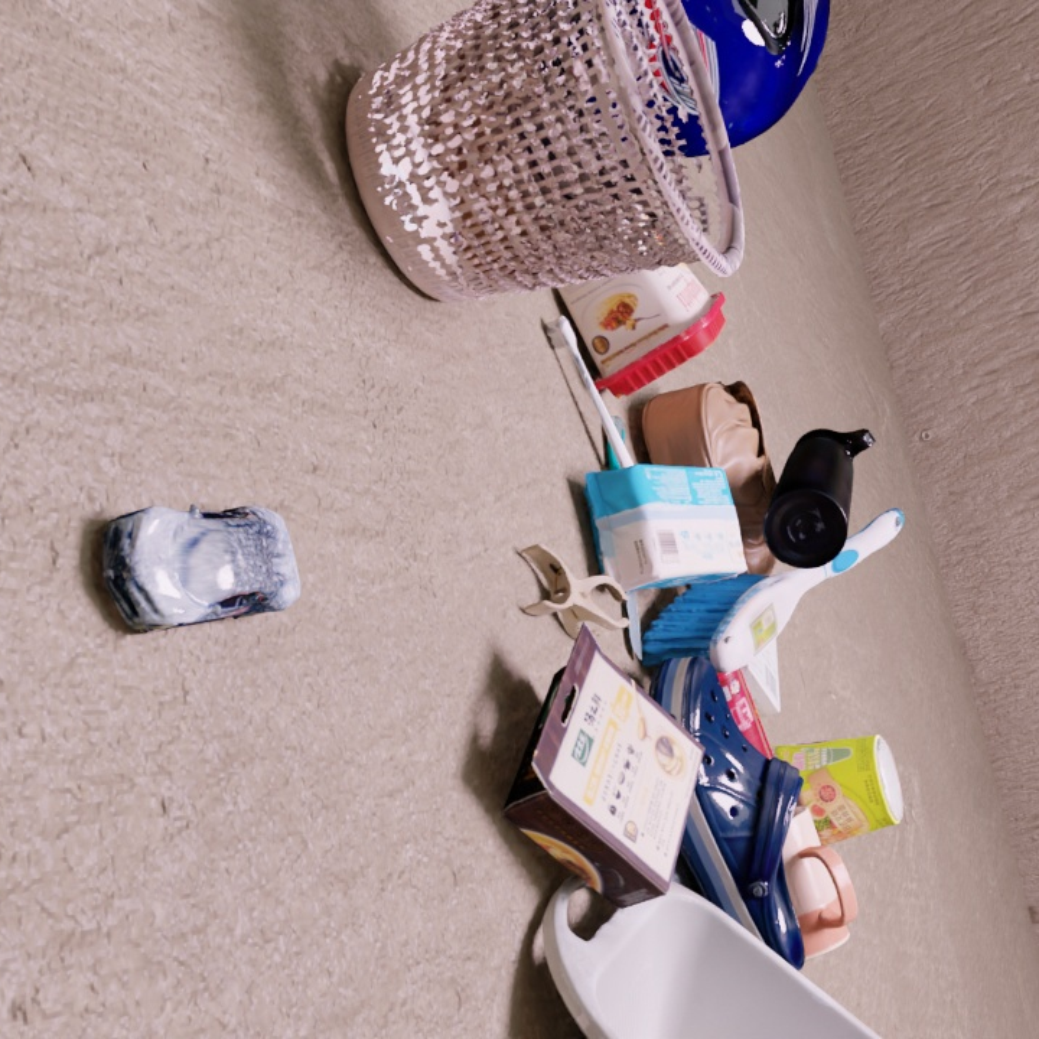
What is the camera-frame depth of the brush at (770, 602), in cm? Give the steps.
Edge pixels: (642, 635), (896, 536)
Real size across the view ≈ 23.0 cm
Apparent size = √((896 - 642)² + (635 - 536)²) = 273 px
Focal length ≈ 1320 px
Distance = focal length · real size / apparent size = 1320 · 23.0 / 273 = 111.2 cm
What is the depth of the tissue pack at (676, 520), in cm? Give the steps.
Edge pixels: (595, 536), (737, 514)
Real size across the view ≈ 11.0 cm
Apparent size = √((737 - 595)² + (536 - 514)²) = 144 px
Distance = focal length · real size / apparent size = 1320 · 11.0 / 144 = 100.8 cm
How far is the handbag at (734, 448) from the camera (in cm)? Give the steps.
Edge pixels: (704, 383), (753, 574)
Real size across the view ≈ 17.9 cm
Apparent size = √((753 - 704)² + (574 - 383)²) = 197 px
Distance = focal length · real size / apparent size = 1320 · 17.9 / 197 = 119.9 cm
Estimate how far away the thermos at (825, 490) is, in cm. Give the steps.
Edge pixels: (833, 430), (795, 568)
Real size across the view ≈ 12.6 cm
Apparent size = √((833 - 795)² + (568 - 430)²) = 143 px
Distance = focal length · real size / apparent size = 1320 · 12.6 / 143 = 116.3 cm
